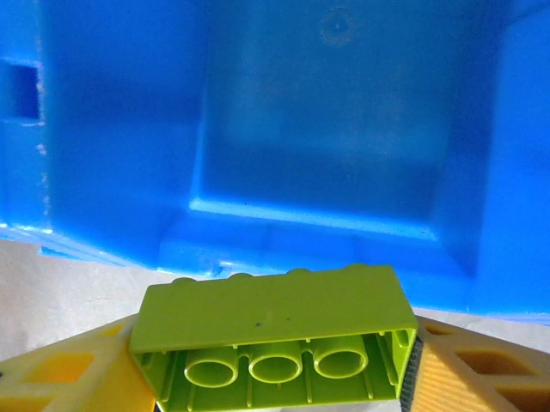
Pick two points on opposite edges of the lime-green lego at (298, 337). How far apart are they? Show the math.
Actual size ≈ 6.2 cm
Opposite edges: (130, 349), (416, 329)
Size in the image = √((416 − 130)² + (349 − 329)²) = 287 px
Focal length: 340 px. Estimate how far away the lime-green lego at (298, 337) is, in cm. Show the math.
Distance from the camera = focal length × actual size / size in the image = 340 × 6.2 / 287 = 7.3 cm
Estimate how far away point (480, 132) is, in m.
0.14
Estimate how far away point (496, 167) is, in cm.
12.9
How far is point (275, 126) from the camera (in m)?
0.17
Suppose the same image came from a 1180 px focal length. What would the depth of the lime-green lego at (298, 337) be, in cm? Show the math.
Distance from the camera = focal length × actual size / size in the image = 1180 × 6.2 / 287 = 25.5 cm
